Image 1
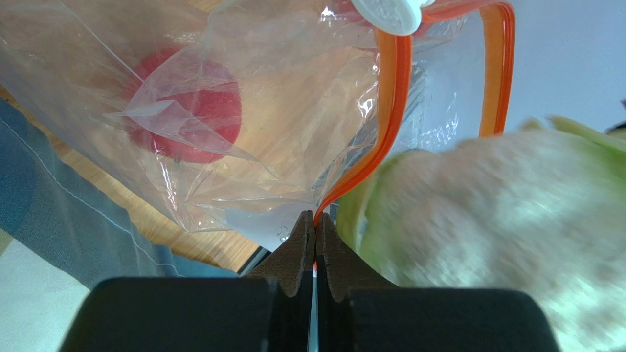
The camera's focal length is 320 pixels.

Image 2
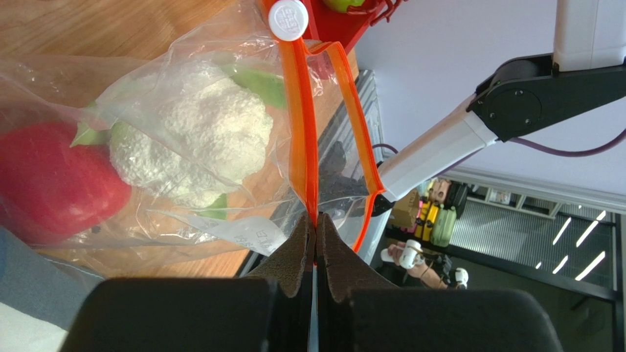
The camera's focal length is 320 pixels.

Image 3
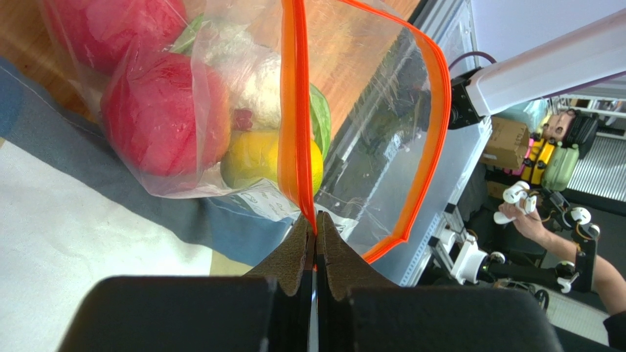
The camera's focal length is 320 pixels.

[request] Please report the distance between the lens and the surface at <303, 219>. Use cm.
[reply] Close to 12.6 cm.
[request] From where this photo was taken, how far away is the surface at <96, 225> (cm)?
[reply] Its depth is about 15.8 cm.
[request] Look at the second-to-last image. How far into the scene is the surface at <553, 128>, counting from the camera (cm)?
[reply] 67.0 cm, roughly.
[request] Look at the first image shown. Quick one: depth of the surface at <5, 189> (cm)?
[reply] Estimated at 10.7 cm.
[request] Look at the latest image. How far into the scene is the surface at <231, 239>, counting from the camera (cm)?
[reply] 26.8 cm from the camera.
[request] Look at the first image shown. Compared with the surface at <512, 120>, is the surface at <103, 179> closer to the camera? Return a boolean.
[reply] True
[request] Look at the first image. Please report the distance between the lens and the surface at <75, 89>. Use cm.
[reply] Roughly 21.0 cm.
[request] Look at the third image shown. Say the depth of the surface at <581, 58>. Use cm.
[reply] It's about 34.3 cm away.
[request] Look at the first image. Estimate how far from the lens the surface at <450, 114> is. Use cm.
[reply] 74.3 cm, roughly.
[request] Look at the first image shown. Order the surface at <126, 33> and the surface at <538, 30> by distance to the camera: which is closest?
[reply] Closer: the surface at <126, 33>
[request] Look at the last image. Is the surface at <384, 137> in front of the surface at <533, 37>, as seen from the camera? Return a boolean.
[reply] True
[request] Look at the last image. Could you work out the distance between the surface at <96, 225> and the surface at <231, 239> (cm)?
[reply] roughly 12.0 cm
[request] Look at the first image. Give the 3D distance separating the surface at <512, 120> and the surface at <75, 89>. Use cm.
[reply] I'd say 72.1 cm.
